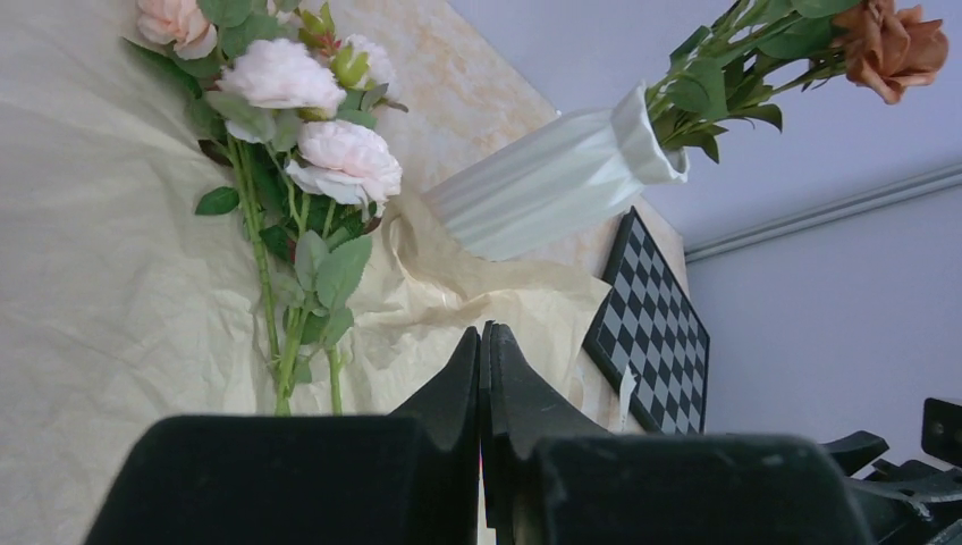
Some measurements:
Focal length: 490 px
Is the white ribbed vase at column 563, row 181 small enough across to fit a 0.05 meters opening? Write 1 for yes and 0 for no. 0
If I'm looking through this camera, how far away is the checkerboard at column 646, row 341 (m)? ~0.712 meters
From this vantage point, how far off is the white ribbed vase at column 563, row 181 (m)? ~0.324 meters
